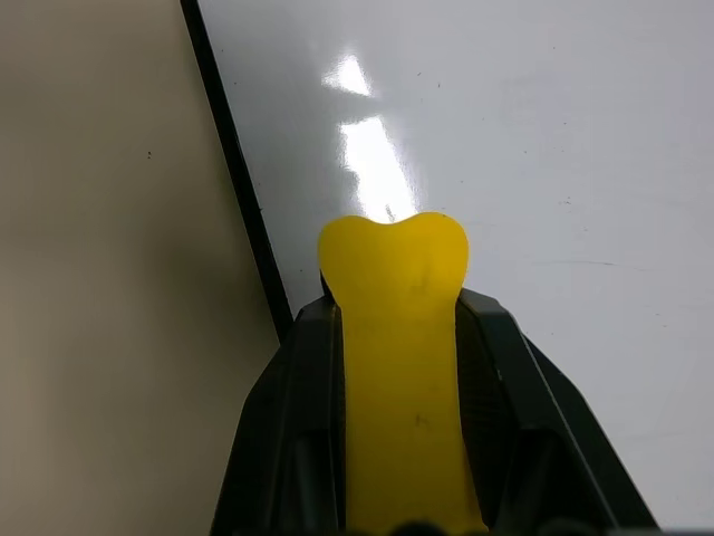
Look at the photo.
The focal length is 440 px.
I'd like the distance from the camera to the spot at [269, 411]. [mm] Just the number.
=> 64
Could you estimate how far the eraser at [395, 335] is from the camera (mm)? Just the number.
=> 85
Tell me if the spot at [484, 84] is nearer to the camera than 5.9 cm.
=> No.
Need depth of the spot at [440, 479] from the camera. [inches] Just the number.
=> 3.1
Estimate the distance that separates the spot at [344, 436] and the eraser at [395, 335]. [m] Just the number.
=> 0.021
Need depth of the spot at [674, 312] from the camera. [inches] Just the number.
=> 4.3
